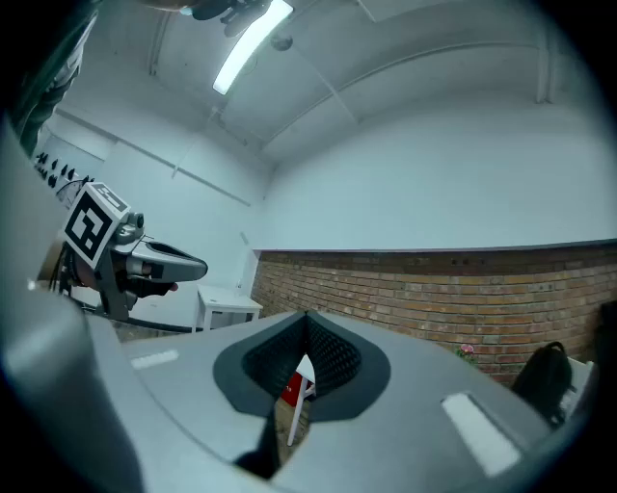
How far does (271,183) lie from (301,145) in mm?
831

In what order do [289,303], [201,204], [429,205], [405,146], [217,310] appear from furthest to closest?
1. [201,204]
2. [289,303]
3. [217,310]
4. [405,146]
5. [429,205]

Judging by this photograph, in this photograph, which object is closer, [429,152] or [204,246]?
[429,152]

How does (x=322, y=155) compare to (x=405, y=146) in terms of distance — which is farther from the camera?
(x=322, y=155)

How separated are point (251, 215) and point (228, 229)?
43.7cm

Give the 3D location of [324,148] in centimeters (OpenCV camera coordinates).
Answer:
(21.3, -123.4, 173.6)

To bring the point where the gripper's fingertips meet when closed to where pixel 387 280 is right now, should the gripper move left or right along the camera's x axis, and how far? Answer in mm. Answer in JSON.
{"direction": "right", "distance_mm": 572}

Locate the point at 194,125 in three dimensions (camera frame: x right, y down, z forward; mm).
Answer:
(-1715, -1748, 1493)

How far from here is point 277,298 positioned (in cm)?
164.7

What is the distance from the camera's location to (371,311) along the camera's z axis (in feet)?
3.111

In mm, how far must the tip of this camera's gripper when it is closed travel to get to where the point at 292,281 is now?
1532

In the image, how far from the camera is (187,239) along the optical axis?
5.103 feet

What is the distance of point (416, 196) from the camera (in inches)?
32.94

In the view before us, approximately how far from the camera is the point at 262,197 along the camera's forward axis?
2.388m

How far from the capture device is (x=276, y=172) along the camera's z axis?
249.4 centimetres

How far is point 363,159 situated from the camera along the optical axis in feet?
4.061

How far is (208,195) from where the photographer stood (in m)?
1.755

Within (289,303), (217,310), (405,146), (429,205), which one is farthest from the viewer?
(289,303)

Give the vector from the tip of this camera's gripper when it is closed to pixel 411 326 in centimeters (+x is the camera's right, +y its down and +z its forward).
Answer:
(66.4, 49.4, 63.2)

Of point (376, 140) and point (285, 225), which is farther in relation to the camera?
point (285, 225)

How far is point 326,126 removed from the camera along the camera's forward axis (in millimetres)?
1674

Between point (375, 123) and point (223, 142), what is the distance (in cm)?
219.6

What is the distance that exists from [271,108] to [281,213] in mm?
1512

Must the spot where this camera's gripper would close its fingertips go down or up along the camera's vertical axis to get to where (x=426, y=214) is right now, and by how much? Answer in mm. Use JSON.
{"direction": "up", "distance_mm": 228}

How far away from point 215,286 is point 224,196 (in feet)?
4.244

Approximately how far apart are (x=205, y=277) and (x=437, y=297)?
2.406 metres

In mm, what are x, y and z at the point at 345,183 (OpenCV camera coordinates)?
(354, -554, 1306)
